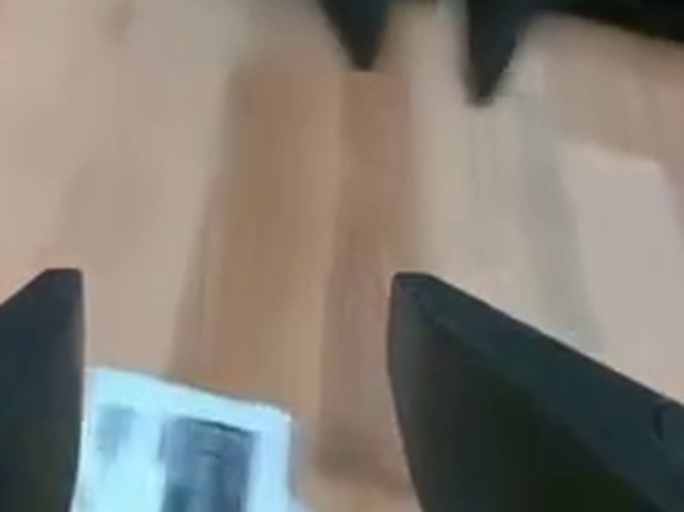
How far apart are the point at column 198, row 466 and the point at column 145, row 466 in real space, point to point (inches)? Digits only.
0.5
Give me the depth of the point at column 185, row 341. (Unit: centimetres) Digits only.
29.3
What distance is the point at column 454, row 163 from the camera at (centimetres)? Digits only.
39.2
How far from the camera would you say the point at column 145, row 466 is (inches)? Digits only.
10.2
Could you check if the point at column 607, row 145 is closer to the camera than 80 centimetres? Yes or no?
yes
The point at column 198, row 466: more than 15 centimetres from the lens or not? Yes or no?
yes
